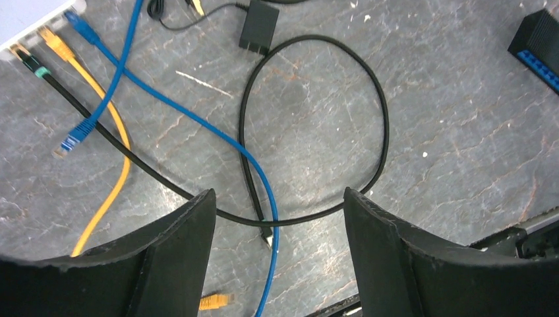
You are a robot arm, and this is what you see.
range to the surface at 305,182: 362 millimeters
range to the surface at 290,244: 359 millimeters
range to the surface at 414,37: 396 millimeters
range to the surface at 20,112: 291 millimeters
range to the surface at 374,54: 382 millimeters
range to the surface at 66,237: 302 millimeters
